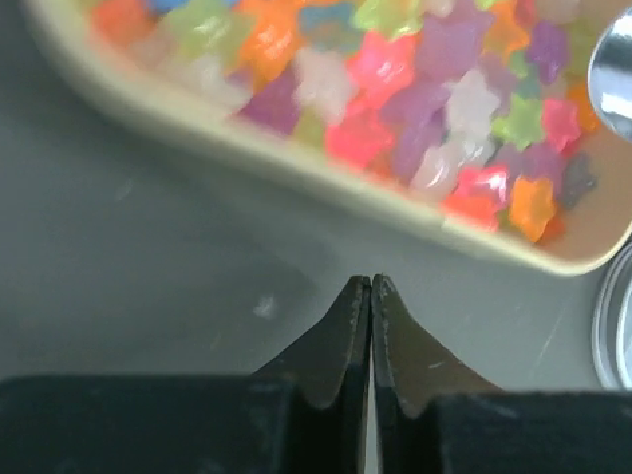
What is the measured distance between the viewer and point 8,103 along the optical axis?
0.13 m

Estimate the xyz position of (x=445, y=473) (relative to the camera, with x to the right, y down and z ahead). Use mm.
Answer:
(8, 14, 31)

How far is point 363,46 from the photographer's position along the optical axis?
0.491 ft

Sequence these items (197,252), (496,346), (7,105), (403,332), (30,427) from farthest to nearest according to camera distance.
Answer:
(496,346), (197,252), (7,105), (403,332), (30,427)

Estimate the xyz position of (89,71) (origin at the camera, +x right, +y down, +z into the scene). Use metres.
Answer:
(-0.040, -0.029, 0.096)

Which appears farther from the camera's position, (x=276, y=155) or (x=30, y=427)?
(x=276, y=155)

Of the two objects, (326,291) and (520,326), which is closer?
(326,291)

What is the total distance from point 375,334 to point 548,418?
0.229 feet

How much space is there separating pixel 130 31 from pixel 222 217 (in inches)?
2.07

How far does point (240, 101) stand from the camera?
134 millimetres

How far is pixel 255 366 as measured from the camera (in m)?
0.16

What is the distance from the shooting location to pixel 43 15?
0.300ft

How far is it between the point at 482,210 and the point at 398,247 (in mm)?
32

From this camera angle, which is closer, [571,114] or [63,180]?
[63,180]

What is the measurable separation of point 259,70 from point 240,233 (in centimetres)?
4.6

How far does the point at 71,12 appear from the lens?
0.306 feet

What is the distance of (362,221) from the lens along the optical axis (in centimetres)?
17.0

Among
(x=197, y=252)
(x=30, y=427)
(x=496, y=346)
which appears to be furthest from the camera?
(x=496, y=346)

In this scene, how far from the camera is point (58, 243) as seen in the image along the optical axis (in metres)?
0.13

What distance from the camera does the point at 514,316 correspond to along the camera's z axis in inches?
8.06

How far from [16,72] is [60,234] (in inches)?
1.53

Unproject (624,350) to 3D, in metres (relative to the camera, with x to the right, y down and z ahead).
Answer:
(0.138, 0.051, 0.222)

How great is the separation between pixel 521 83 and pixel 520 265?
0.237 feet
